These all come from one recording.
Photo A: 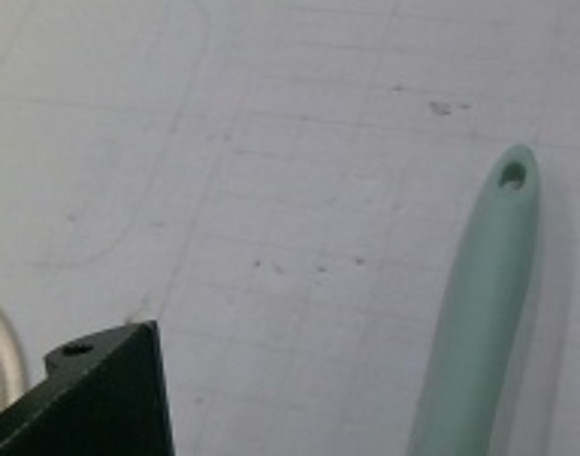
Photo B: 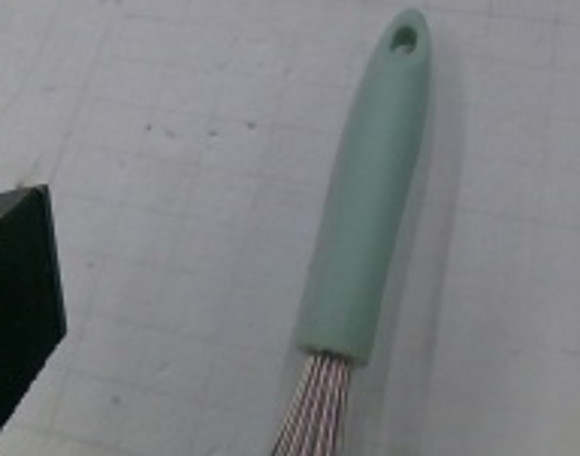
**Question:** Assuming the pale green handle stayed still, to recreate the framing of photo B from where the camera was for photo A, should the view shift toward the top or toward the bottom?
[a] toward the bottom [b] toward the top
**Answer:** [a] toward the bottom

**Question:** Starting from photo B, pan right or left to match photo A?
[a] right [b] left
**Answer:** [b] left

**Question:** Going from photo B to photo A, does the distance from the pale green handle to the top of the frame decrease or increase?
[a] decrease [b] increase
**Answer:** [b] increase

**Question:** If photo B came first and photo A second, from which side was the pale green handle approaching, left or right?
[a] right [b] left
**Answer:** [b] left

